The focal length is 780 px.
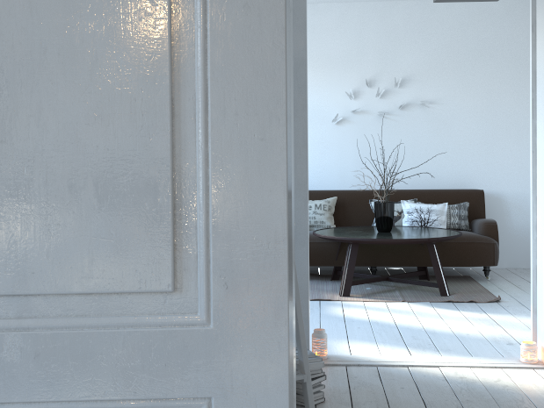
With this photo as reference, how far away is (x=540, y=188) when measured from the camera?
4387 millimetres

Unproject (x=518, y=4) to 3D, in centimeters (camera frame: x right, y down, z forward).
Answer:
(253, -206, 809)

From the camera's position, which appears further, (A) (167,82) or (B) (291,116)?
(B) (291,116)

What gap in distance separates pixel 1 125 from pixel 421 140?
733 centimetres

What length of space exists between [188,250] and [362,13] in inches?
289

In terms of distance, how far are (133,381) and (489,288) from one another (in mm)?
6167

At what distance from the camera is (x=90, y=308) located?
1.22m

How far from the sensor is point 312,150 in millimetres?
8289

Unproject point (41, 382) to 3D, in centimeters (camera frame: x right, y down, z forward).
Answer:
(-36, 28, 121)

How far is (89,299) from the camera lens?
1221 millimetres

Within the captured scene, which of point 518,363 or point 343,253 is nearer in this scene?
point 518,363

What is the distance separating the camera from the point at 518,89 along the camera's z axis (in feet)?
26.7

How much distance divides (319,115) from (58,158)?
7173 mm

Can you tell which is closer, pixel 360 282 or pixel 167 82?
pixel 167 82

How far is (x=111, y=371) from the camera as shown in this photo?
1223 mm

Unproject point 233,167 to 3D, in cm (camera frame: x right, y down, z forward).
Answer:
(-6, -6, 123)

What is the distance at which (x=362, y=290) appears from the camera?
6.86m

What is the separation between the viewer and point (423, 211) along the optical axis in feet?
25.2

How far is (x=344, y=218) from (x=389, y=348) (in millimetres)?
3302

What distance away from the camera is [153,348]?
1.23m

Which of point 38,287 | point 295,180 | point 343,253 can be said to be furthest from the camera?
point 343,253

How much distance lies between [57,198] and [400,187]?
7255 mm

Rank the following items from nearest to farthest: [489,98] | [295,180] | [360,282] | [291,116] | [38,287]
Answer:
[38,287]
[291,116]
[295,180]
[360,282]
[489,98]
